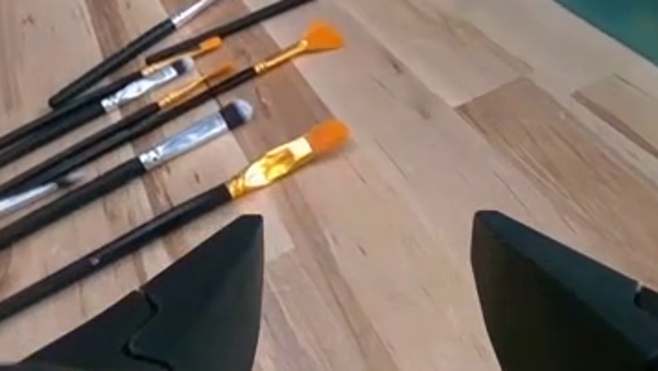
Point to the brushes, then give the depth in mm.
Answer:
(117,178), 255 mm

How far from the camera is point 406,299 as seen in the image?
19.7cm

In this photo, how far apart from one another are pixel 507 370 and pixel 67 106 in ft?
0.90

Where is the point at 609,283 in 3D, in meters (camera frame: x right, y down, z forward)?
(0.036, 0.012, 0.077)

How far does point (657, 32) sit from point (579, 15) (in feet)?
0.16

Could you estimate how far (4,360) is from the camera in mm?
207

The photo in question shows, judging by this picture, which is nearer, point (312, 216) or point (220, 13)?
point (312, 216)

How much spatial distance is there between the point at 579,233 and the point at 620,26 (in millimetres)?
114

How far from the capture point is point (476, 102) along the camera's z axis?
256 millimetres

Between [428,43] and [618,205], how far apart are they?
0.406 ft

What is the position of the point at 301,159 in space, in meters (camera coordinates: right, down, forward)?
(-0.011, -0.011, 0.245)

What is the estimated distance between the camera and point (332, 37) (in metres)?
0.31

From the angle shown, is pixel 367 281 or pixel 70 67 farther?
pixel 70 67

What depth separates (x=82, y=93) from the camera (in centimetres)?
31.1

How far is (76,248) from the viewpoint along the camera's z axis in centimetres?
23.7

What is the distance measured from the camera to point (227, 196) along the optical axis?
0.779ft

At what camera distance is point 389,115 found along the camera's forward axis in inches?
10.20

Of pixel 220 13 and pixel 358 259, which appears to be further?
pixel 220 13
